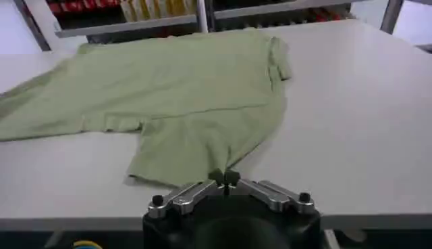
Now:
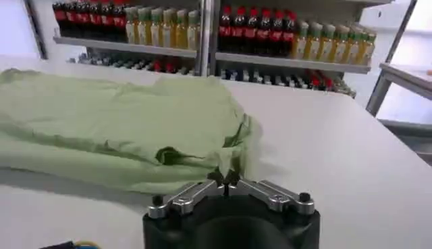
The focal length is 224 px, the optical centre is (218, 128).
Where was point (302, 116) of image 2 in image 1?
[314, 46]
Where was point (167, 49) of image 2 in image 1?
[165, 20]
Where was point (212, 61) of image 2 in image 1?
[213, 22]
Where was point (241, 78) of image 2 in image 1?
hidden
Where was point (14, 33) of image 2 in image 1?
[15, 39]
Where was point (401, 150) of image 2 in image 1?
[415, 55]
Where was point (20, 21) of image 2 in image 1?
[17, 25]
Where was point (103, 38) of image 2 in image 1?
[102, 23]
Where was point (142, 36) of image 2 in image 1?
[139, 11]
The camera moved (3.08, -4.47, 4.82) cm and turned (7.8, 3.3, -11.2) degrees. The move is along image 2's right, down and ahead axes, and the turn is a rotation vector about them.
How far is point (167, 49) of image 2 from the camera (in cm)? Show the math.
In image 1: (165, 20)
Lens distortion: small
Without the rotation = (165, 20) rotated by (-7.8, -3.3, 11.2) degrees = (173, 45)
Parallax in x = 173 - 167 = 6 px, too small to triangulate
Depth ≈ 130.3 cm
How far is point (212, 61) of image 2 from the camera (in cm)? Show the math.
In image 1: (213, 22)
Lens distortion: small
Without the rotation = (213, 22) rotated by (-7.8, -3.3, 11.2) degrees = (217, 57)
Parallax in x = 217 - 212 = 5 px, too small to triangulate
Depth ≈ 130.4 cm
